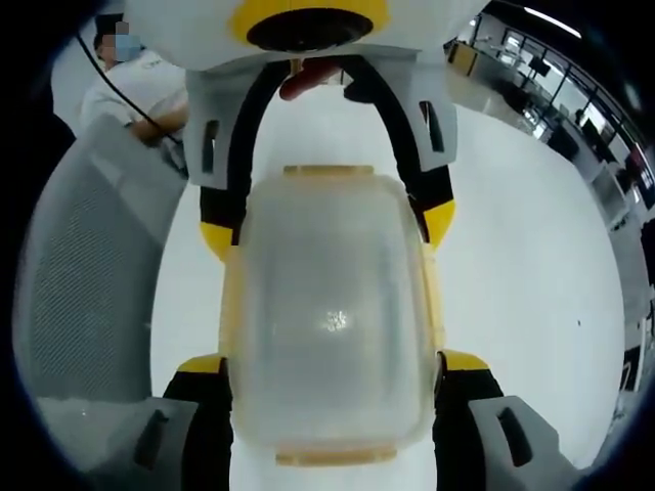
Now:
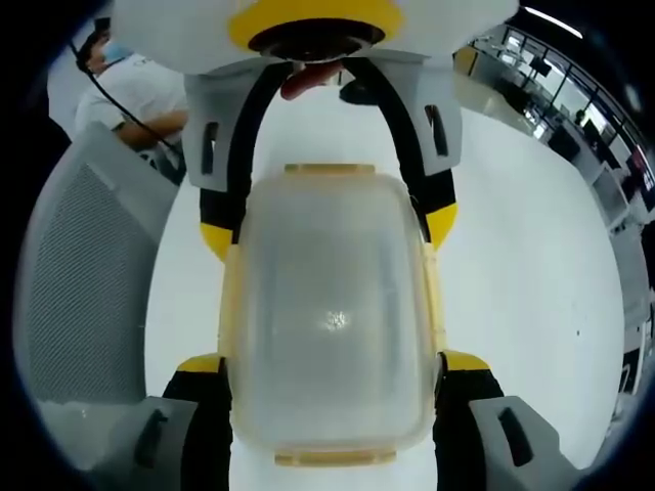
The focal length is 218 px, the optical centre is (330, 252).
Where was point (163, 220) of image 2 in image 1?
[168, 221]
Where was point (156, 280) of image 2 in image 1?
[161, 280]
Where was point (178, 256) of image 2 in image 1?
[184, 256]
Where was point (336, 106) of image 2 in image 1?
[334, 108]
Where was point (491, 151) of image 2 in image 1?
[490, 151]
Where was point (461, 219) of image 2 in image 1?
[459, 218]
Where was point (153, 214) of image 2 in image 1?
[157, 215]
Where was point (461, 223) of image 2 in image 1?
[459, 222]
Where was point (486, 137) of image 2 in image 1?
[485, 137]
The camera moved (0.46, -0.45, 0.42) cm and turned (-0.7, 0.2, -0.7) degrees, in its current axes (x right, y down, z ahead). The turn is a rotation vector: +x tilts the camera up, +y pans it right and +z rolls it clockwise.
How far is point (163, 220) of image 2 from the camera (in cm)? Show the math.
Same point in image 1: (168, 221)
Lens distortion: too large to triangulate
Depth by eye ~ 21.7 cm
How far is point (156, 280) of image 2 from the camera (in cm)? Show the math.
Same point in image 1: (161, 280)
Lens distortion: too large to triangulate
Depth by eye ~ 17.7 cm
